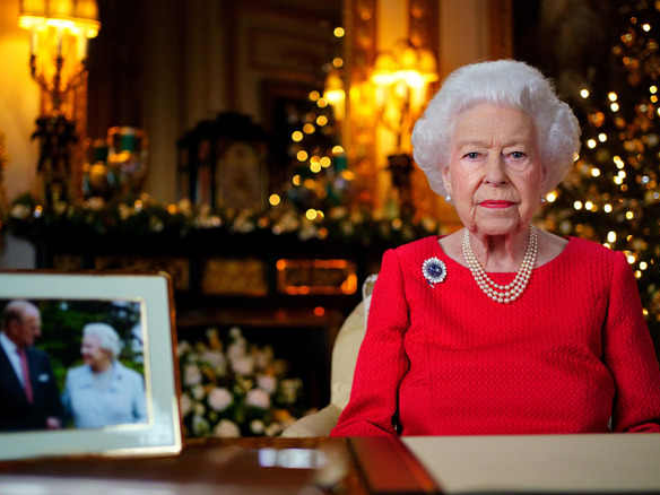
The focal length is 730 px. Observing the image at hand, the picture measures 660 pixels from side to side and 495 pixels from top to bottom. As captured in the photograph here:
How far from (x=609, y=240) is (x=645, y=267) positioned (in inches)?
8.9

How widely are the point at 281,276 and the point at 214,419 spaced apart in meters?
1.13

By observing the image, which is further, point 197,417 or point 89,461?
point 197,417

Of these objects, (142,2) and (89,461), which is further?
(142,2)

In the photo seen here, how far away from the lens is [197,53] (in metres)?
4.41

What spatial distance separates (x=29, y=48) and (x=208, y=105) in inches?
40.3

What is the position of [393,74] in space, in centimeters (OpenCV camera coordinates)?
(42, -115, 482)

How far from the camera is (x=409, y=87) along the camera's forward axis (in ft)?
15.8

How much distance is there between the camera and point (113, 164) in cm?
401

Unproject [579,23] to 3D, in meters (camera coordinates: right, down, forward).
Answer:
(1.73, -1.56, 5.06)

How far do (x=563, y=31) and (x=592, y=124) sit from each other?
1466mm

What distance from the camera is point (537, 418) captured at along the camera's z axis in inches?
57.0

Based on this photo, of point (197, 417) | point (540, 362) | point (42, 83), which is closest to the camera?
point (540, 362)

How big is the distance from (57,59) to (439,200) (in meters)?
2.58

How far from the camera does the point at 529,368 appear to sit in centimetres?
149

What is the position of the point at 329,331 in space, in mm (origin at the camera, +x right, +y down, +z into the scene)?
(-3, 506, 4391)

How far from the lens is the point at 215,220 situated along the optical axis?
13.2ft

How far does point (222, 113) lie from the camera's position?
437 cm

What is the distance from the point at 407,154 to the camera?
472 centimetres

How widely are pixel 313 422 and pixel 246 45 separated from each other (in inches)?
126

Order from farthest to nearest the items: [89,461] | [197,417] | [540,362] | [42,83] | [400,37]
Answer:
[400,37]
[42,83]
[197,417]
[540,362]
[89,461]

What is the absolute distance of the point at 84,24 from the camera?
13.0 ft
